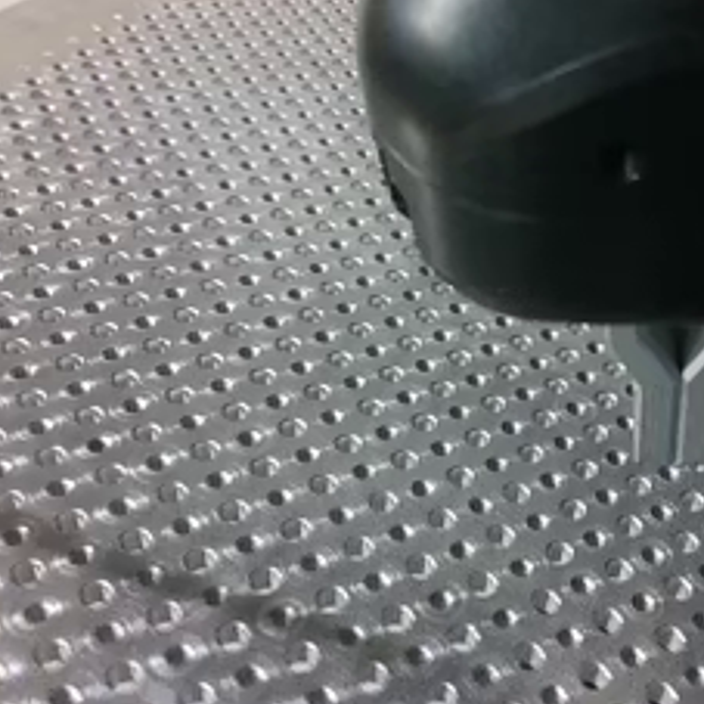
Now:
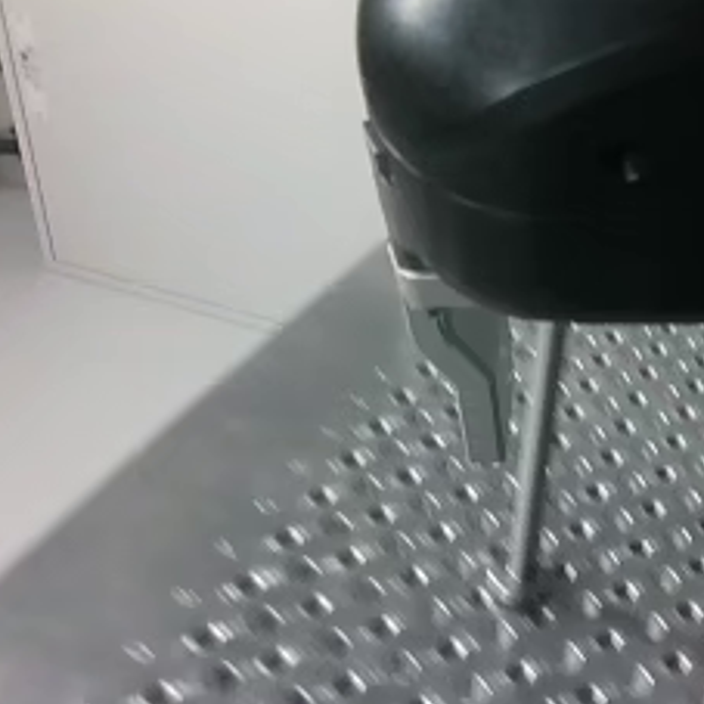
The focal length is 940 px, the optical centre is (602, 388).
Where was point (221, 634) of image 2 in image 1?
out of view
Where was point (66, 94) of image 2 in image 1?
out of view
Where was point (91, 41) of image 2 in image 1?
out of view
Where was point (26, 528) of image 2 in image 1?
out of view
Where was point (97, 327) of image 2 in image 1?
out of view
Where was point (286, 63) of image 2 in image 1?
out of view
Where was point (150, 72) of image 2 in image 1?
out of view
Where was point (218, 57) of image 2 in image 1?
out of view
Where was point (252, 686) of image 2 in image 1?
out of view
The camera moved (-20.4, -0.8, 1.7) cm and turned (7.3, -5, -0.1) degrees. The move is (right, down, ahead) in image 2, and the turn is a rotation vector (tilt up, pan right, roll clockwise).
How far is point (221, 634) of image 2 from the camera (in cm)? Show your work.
Match in image 1: out of view, so can't triangulate
Depth ≈ 25.4 cm
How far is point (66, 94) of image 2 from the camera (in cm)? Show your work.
Match in image 1: out of view, so can't triangulate
Depth ≈ 141.0 cm
